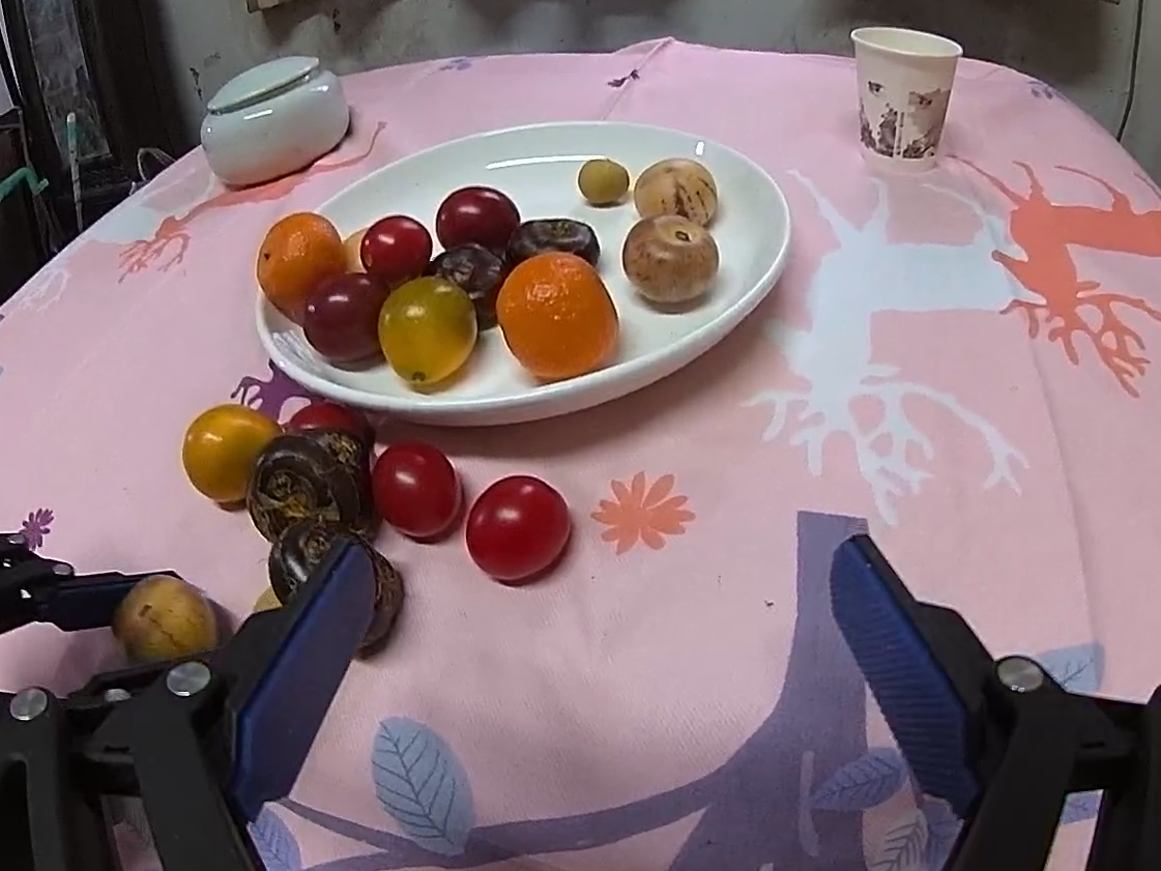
The span of the red tomato seen at (519, 522) from edge to edge is 1.1 inches.
Relative to the camera, the small yellow fruit seen at (162, 620) sits at a depth of 6.0 inches.
